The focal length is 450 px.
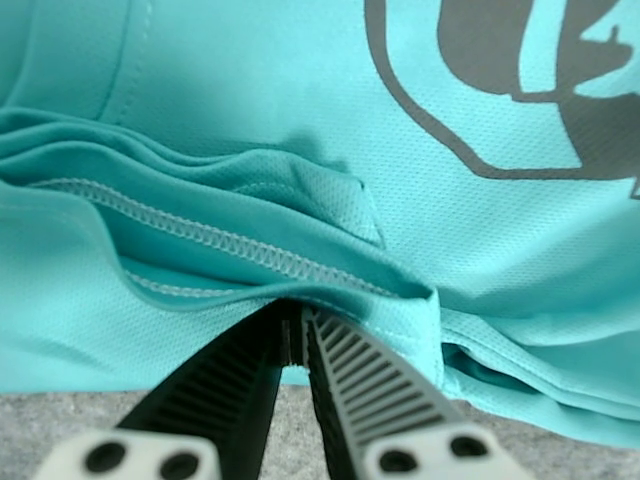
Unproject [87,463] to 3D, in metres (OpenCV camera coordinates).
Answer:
(-0.034, 0.034, 0.069)

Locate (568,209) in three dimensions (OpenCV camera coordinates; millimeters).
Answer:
(69, -7, 123)

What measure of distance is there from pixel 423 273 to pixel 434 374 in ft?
0.10

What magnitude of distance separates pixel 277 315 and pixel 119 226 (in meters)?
0.05

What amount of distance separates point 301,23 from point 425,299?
77 millimetres

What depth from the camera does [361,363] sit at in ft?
0.32

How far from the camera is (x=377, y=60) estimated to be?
113 mm

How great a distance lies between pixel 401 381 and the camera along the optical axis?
0.09 metres

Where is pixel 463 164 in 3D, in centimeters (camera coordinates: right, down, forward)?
(4.0, -1.9, 12.2)

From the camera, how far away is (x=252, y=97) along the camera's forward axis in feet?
0.38

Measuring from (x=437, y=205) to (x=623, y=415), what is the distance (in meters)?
0.09

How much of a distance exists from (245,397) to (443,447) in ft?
0.13

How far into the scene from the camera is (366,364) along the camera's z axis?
98 millimetres

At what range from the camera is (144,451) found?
71mm

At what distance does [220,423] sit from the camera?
85mm

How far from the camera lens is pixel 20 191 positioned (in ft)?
0.39

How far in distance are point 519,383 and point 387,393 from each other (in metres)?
0.07

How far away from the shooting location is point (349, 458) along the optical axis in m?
0.08
